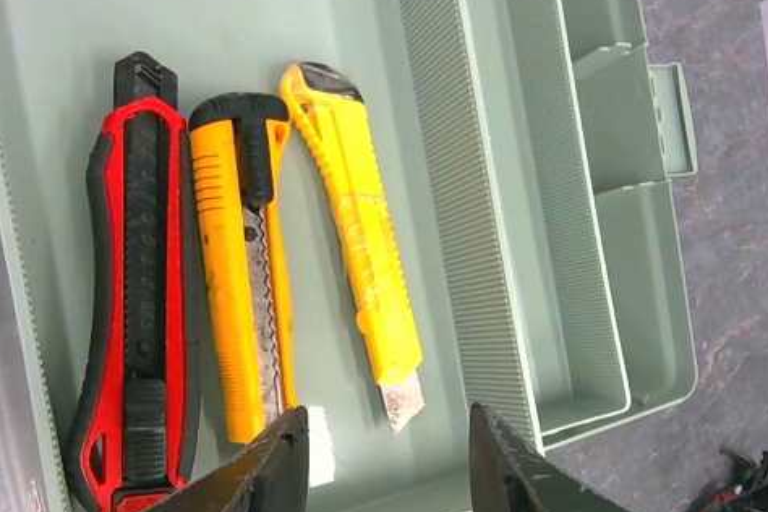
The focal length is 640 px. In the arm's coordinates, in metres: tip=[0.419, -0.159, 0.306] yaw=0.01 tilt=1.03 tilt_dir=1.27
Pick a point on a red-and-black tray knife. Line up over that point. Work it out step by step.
Red-and-black tray knife: at (130, 448)
Where the gripper would land: (181, 408)
Error right in the image ≈ -0.048 m
Error up in the image ≈ -0.010 m
Image right, in the arm's axes = (cos(yaw), sin(yaw)) = (cos(0.01), sin(0.01)) = (1.000, 0.010)
Image up, in the arm's axes = (-sin(yaw), cos(yaw)) = (-0.010, 1.000)
Move = error right * image right + error up * image up = -0.048 * (1.000, 0.010) + (-0.010) * (-0.010, 1.000) = (-0.048, -0.010) m
Target = tip + move = (0.419, -0.159) + (-0.048, -0.010) = (0.371, -0.169) m
Distance to move = sqrt((-0.048)^2 + (-0.010)^2) = 0.049 m
Lined up already (within 0.02 m)? 0.049 >= 0.02, so no
